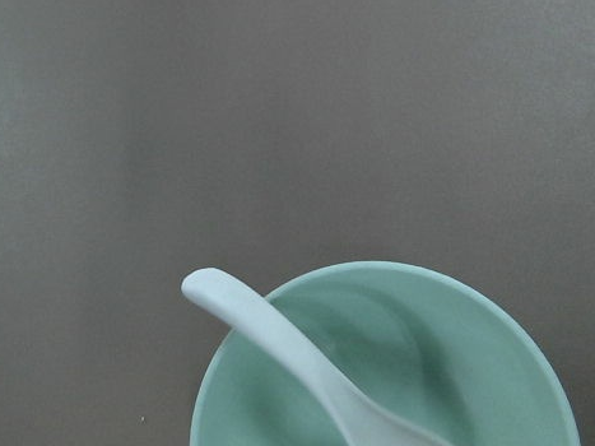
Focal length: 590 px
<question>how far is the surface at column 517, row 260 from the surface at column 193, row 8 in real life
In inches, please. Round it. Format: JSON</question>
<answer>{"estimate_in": 9}</answer>
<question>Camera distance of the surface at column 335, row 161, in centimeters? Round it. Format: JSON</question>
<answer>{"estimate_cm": 30}</answer>
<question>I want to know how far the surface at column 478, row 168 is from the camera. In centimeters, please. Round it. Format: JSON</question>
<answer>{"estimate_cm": 28}</answer>
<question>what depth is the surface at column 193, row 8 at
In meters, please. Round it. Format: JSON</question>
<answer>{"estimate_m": 0.36}</answer>
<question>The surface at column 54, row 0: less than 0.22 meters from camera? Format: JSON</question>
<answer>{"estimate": false}</answer>
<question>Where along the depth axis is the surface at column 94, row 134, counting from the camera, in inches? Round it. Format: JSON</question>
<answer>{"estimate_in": 14}</answer>
